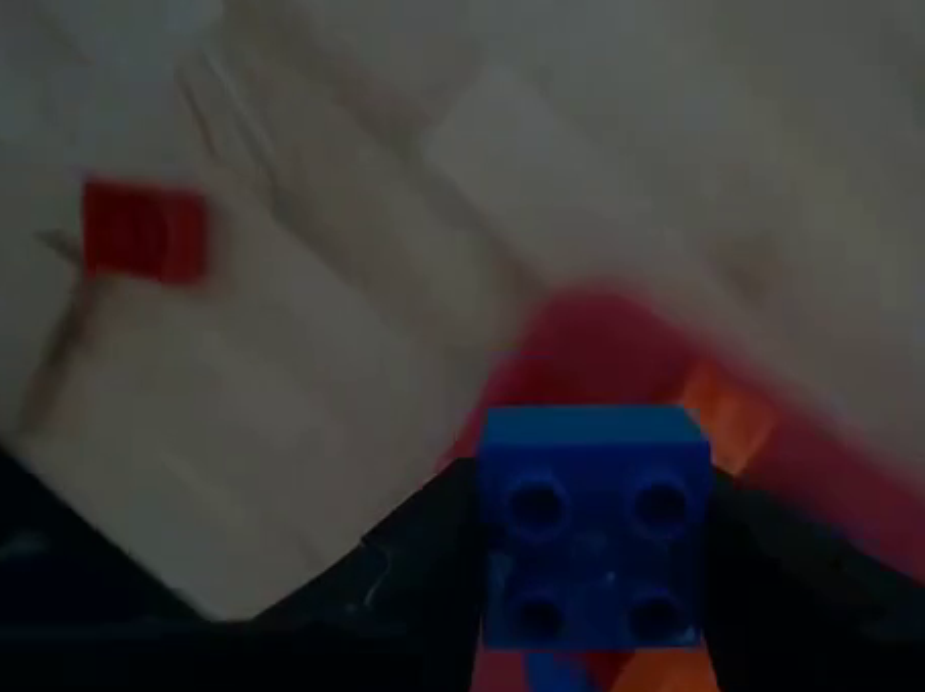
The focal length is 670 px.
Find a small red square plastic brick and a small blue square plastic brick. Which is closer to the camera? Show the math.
Small red square plastic brick: at (145, 221), depth ≈ 22.0 cm
Small blue square plastic brick: at (595, 470), depth ≈ 8.9 cm
Depths: 8.9 < 22.0
Answer: small blue square plastic brick
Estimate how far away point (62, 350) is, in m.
0.26
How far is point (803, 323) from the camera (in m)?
0.23
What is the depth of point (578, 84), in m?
0.22
